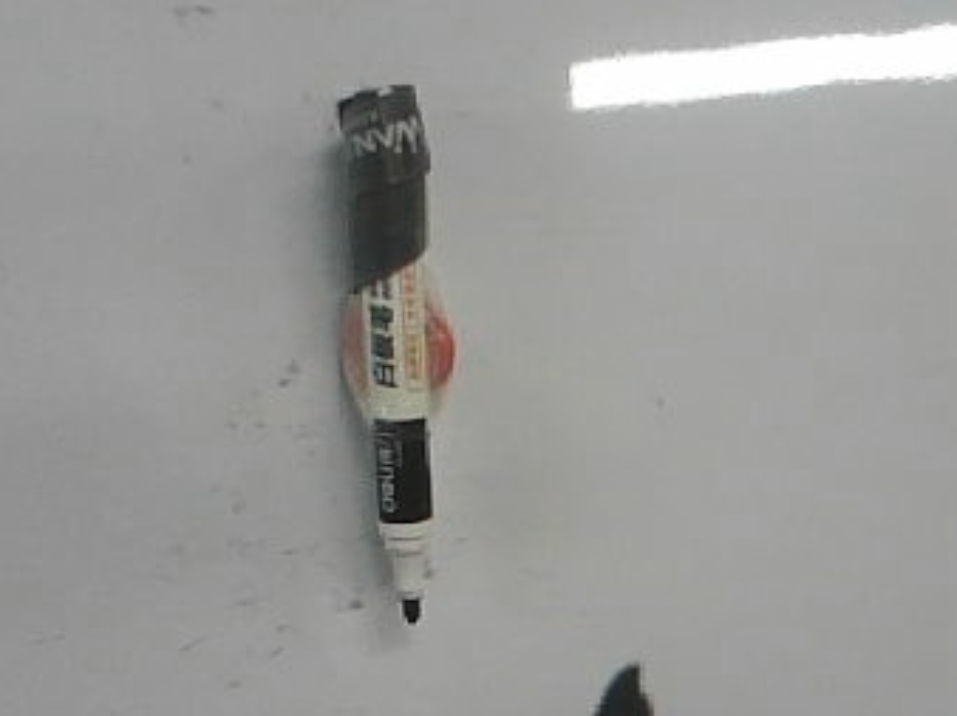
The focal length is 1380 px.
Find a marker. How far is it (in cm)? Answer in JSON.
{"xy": [394, 338], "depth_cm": 35.0}
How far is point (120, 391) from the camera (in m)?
0.373
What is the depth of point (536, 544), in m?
0.396
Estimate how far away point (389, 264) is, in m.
0.343
